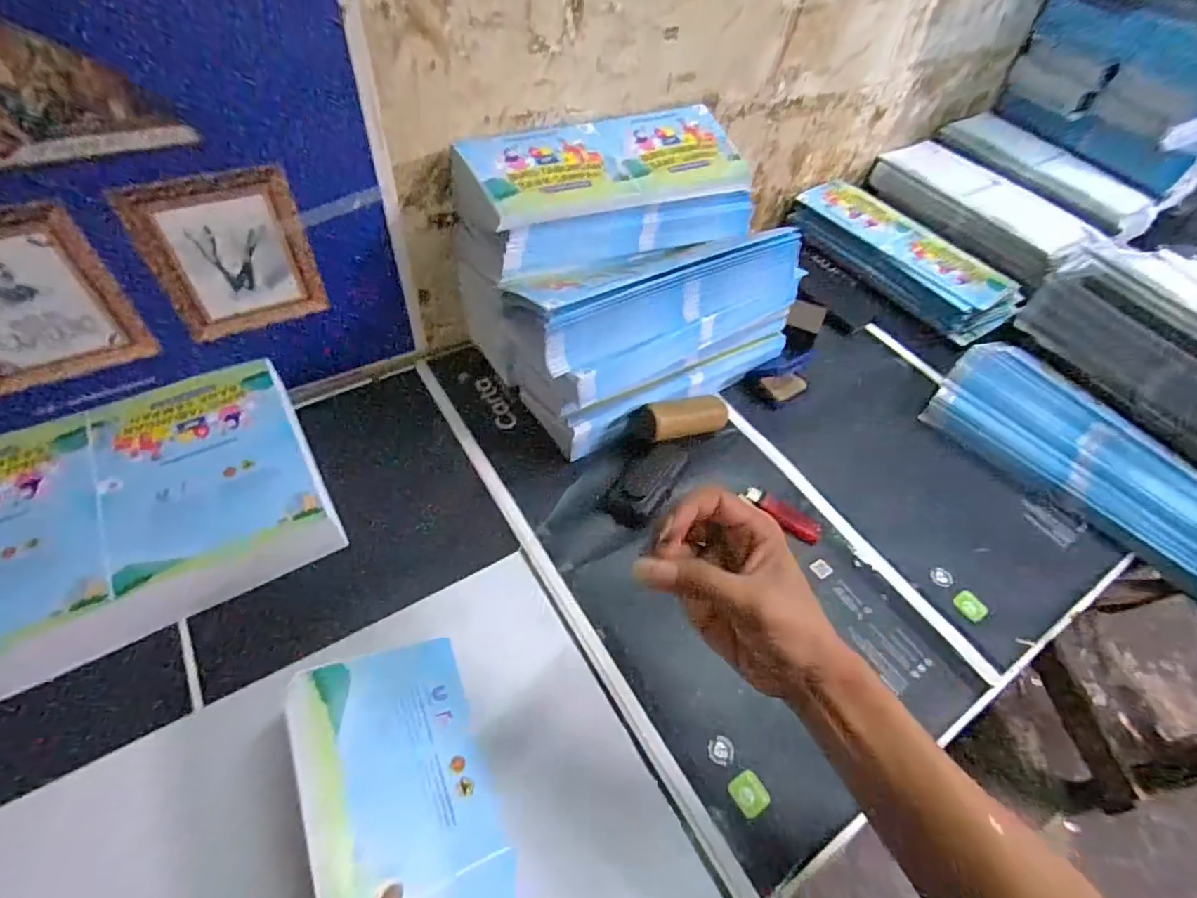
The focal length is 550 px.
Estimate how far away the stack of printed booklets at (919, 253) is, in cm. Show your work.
Edge pixels: (798, 197), (1005, 323)
Physical size ≈ 35.0 cm
Size in the image = √((1005 - 798)² + (323 - 197)²) = 242 px
Distance from the camera = focal length × physical size / size in the image = 550 × 35.0 / 242 = 79.5 cm
